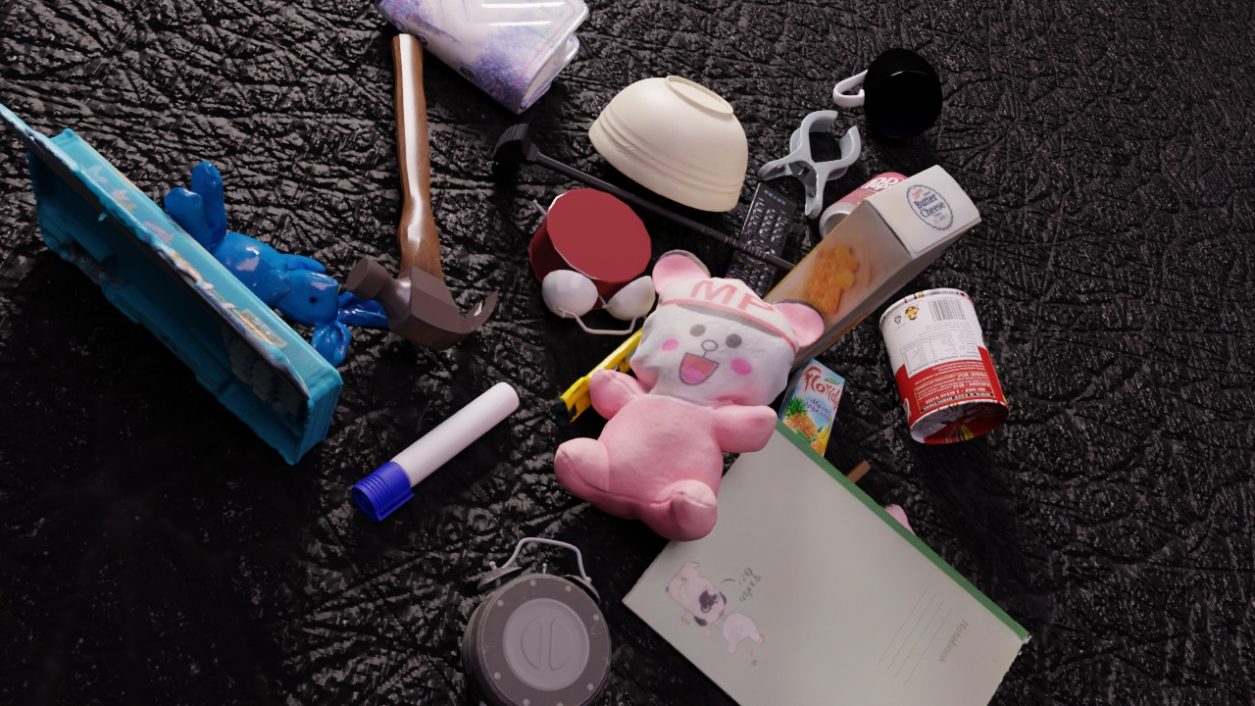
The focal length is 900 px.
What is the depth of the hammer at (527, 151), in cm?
77.8
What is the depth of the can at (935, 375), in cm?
82.1
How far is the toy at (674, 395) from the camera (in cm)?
65.6
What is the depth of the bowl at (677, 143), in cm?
80.8
